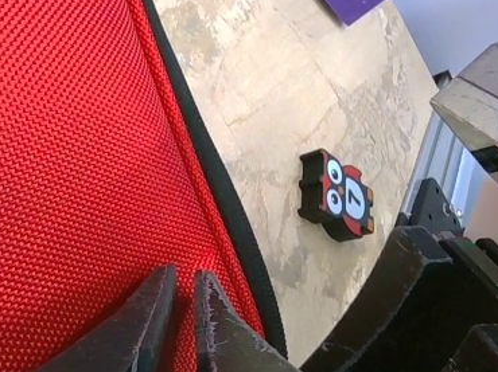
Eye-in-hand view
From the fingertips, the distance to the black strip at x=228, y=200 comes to 33 mm.
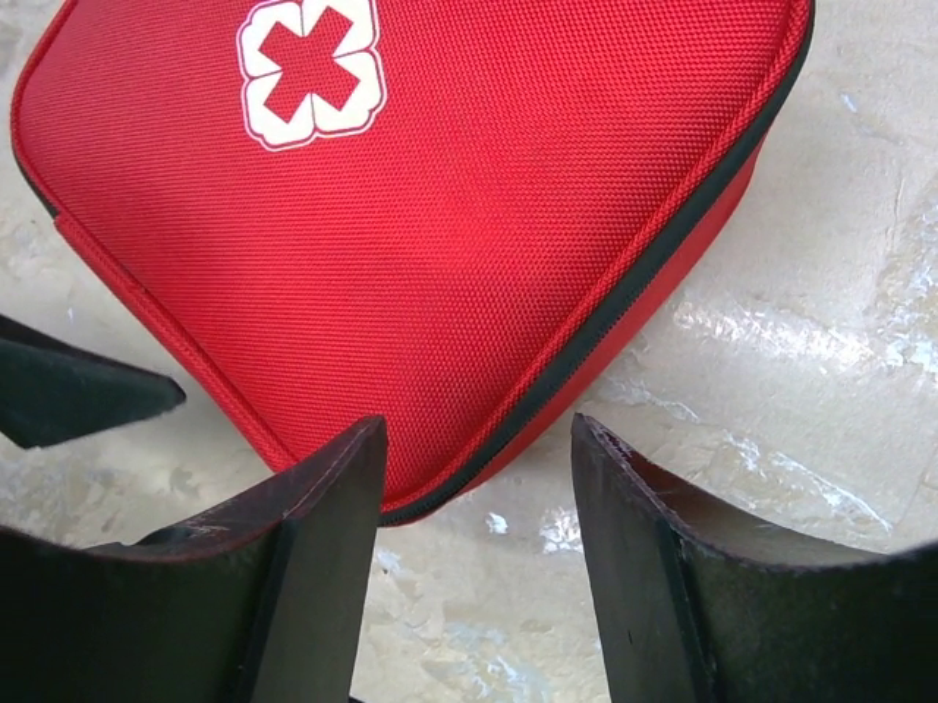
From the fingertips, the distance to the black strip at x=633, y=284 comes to 62 mm.
